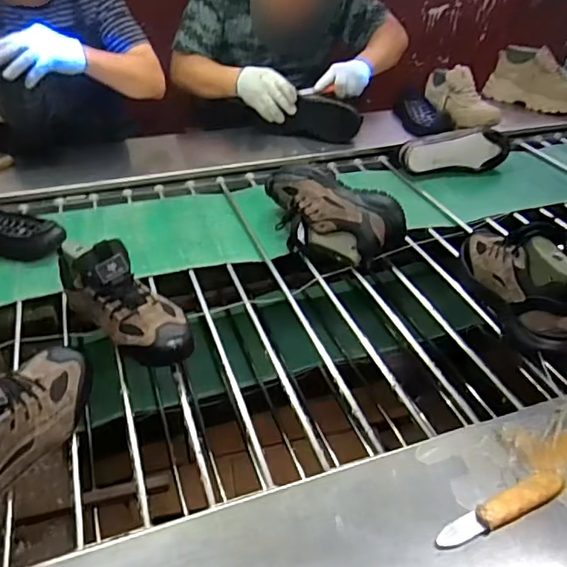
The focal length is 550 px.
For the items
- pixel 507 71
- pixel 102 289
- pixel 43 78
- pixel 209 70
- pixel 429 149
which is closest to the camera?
pixel 102 289

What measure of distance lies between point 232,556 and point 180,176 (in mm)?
911

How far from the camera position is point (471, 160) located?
126.9 cm

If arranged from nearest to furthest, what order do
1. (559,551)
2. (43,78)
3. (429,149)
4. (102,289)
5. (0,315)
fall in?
(559,551) < (102,289) < (0,315) < (43,78) < (429,149)

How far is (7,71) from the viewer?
1065 millimetres

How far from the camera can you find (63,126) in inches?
49.57

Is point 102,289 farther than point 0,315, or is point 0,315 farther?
point 0,315

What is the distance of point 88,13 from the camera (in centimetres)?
131.5

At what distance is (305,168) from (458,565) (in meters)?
0.764

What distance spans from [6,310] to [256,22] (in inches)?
39.25

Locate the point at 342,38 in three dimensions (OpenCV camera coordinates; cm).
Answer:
(16.7, -68.7, 153.7)

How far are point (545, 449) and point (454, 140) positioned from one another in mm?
797

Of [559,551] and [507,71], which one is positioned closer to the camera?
[559,551]

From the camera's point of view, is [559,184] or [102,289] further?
[559,184]

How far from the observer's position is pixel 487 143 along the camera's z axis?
1256 mm

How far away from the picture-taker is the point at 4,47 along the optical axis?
1.067 metres

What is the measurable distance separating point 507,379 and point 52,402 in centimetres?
90.0

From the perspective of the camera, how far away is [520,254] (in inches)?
31.73

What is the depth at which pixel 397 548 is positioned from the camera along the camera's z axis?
1.752ft

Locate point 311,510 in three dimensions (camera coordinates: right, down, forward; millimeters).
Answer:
(29, 233, 564)

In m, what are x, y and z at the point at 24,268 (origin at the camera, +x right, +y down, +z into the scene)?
(-0.448, -0.026, 0.951)

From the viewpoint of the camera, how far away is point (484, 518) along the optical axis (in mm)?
549

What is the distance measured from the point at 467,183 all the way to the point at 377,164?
225 millimetres
